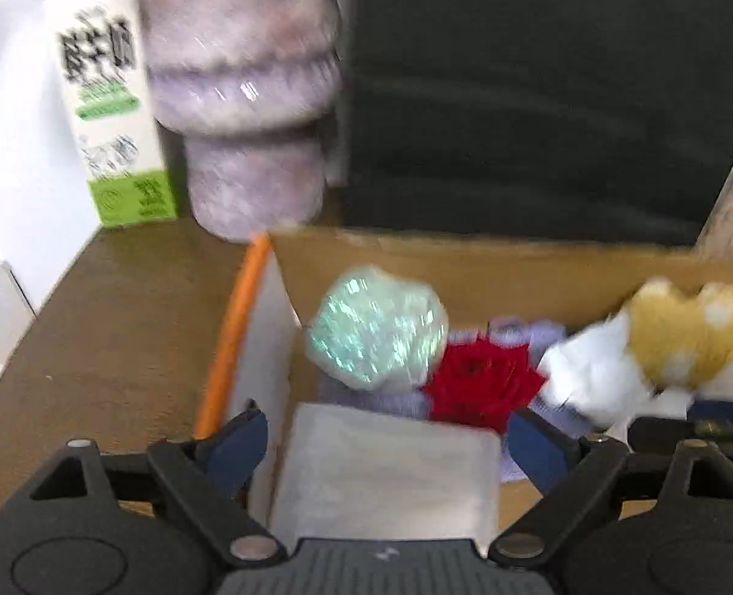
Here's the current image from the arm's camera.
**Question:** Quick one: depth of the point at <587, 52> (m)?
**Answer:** 0.20 m

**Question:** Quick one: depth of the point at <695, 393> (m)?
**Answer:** 0.21 m

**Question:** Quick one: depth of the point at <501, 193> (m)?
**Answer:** 0.28 m

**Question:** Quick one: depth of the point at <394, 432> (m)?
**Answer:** 0.17 m

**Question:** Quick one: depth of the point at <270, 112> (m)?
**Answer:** 0.25 m

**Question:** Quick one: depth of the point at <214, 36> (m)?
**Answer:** 0.21 m

